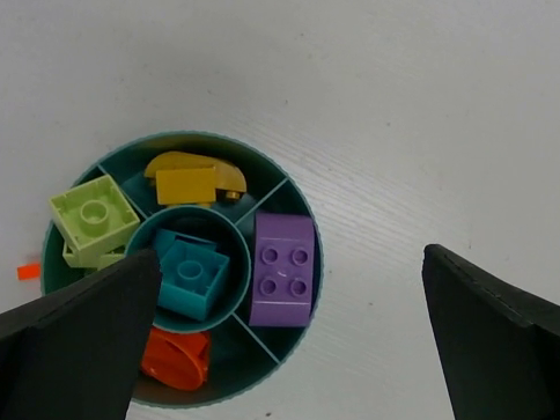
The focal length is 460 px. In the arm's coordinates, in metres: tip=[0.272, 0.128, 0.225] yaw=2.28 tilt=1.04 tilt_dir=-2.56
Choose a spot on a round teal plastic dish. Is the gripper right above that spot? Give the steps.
Round teal plastic dish: at (247, 353)
Where the gripper would land: (259, 262)
Gap right in the image ≈ -0.001 m
Gap up in the image ≈ -0.055 m
Image right, in the arm's axes = (cos(yaw), sin(yaw)) = (cos(2.28), sin(2.28)) = (-0.651, 0.759)
Image up, in the arm's axes = (-sin(yaw), cos(yaw)) = (-0.759, -0.651)
Move = gap right × image right + gap up × image up = -0.001 × (-0.651, 0.759) + (-0.055) × (-0.759, -0.651) = (0.042, 0.035) m
Goal = tip + move = (0.272, 0.128) + (0.042, 0.035) = (0.314, 0.163) m
Distance to move = √(0.042² + 0.035²) = 0.055 m
Lined up (within 0.02 m)? 0.055 ≥ 0.02, so no
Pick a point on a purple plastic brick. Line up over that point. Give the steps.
Purple plastic brick: at (285, 237)
Where the gripper would land: (259, 262)
Gap right in the image ≈ 0.014 m
Gap up in the image ≈ 0.013 m
Image right, in the arm's axes = (cos(yaw), sin(yaw)) = (cos(2.28), sin(2.28)) = (-0.651, 0.759)
Image up, in the arm's axes = (-sin(yaw), cos(yaw)) = (-0.759, -0.651)
Move = gap right × image right + gap up × image up = 0.014 × (-0.651, 0.759) + 0.013 × (-0.759, -0.651) = (-0.019, 0.002) m
Goal = tip + move = (0.272, 0.128) + (-0.019, 0.002) = (0.253, 0.130) m
Distance to move = √((-0.019)² + 0.002²) = 0.019 m
Lined up before moving (within 0.02 m)? 0.019 < 0.02, so yes
